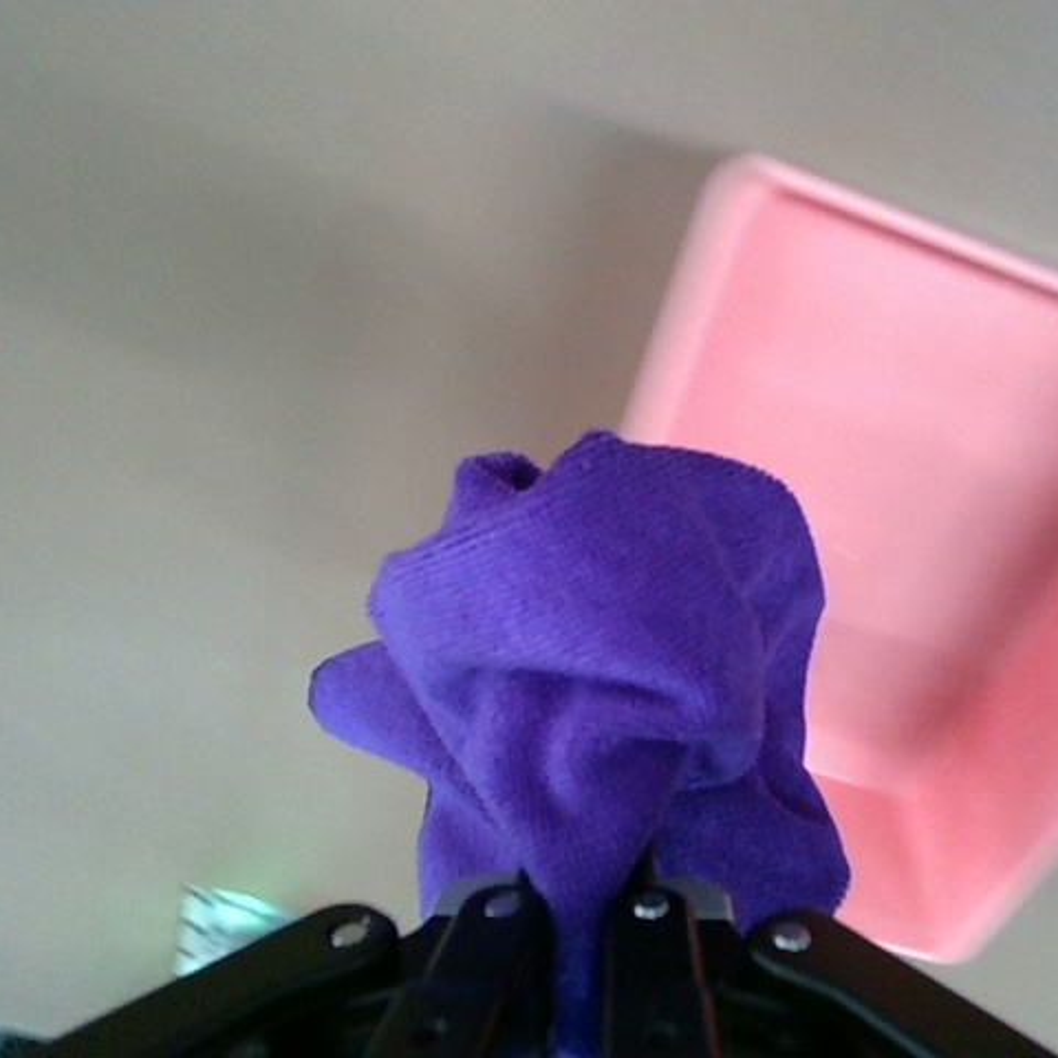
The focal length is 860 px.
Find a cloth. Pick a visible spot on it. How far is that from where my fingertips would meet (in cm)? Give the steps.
Where the fingertips would meet: at (601, 843), depth ≈ 16.4 cm
Cloth: at (587, 662), depth ≈ 13.7 cm
Forward = object depth − fingertip depth = 13.7 − 16.4 = -2.7 cm
Right of the fingertips ≈ 0.0 cm
Down from the fingertips ≈ -3.9 cm
Straight-line distance = √(forward² + right² + down²) = √((-2.7)² + 0.0² + (-3.9)²) = 4.7 cm
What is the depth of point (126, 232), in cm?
36.2
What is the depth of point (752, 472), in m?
0.165
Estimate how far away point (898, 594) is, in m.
0.436
